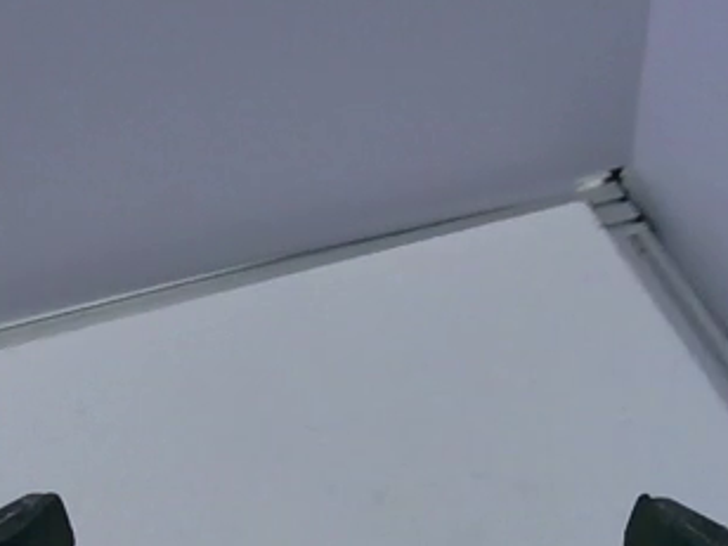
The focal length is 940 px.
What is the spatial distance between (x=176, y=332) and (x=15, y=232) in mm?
146

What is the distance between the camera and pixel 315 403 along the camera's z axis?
663 millimetres

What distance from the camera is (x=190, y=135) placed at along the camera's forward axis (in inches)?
27.88

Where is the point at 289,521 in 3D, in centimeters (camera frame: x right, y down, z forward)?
(-4.8, 16.1, 59.0)

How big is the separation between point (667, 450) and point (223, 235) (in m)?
0.388

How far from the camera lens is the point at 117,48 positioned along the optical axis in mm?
649

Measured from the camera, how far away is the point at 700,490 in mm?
577

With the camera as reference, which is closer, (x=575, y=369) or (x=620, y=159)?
(x=575, y=369)

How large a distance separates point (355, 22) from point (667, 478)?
378 mm

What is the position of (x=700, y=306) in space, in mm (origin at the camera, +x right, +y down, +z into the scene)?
(251, 26, 702)

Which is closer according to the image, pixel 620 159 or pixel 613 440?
pixel 613 440

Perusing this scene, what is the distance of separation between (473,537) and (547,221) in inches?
12.20

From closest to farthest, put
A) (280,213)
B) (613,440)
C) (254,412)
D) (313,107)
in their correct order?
(613,440)
(254,412)
(313,107)
(280,213)

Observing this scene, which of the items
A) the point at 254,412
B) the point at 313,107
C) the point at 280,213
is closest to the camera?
the point at 254,412

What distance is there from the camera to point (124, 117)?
2.244 feet

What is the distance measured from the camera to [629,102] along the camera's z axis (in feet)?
2.595

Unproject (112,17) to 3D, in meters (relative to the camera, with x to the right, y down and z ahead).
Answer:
(-0.167, -0.167, 0.634)

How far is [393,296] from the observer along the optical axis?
73.6 centimetres

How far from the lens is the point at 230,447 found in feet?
2.097

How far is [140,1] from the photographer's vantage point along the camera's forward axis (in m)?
0.631

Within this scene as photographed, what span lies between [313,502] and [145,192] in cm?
28.3

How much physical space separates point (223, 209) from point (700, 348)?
38.0 centimetres

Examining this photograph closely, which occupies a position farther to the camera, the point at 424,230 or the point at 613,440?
the point at 424,230
